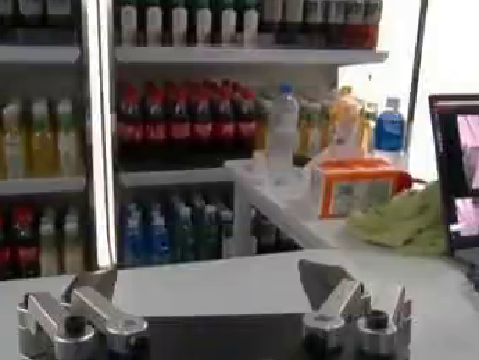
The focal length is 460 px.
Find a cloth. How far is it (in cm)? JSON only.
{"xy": [403, 225], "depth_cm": 70.4}
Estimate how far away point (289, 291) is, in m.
0.581
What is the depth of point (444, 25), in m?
2.178
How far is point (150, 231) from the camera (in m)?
1.406
